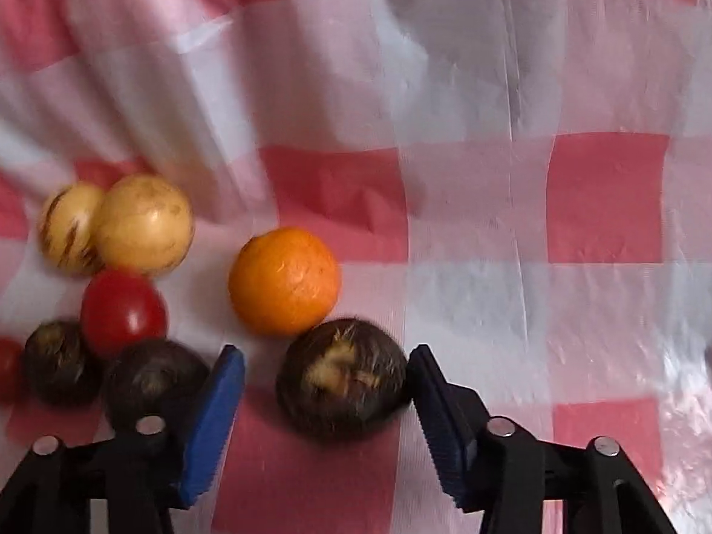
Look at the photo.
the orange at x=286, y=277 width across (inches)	1.5
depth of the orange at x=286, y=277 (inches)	4.5
